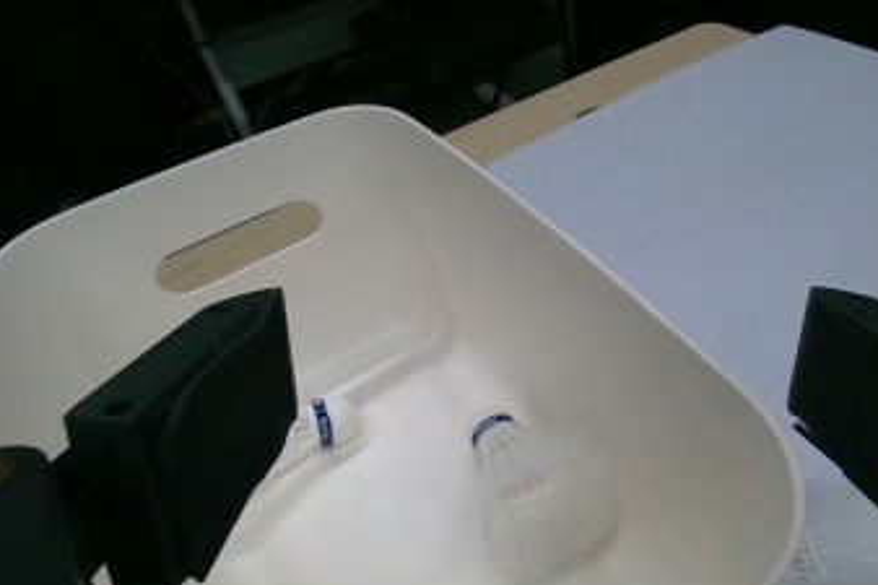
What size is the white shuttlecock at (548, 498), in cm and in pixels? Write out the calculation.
Physical size ~ 6.1 cm
Edge pixels: (538, 433), (560, 569)
Size in the image = sqrt((560 - 538)**2 + (569 - 433)**2) = 138 px
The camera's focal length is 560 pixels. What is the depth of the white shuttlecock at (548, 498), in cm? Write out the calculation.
Depth = focal length * physical size / size in the image = 560 * 6.1 / 138 = 24.8 cm
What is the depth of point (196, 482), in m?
0.07
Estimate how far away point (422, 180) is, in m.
0.27
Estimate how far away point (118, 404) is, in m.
0.06
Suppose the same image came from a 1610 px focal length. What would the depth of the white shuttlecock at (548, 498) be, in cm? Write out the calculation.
Depth = focal length * physical size / size in the image = 1610 * 6.1 / 138 = 71.2 cm
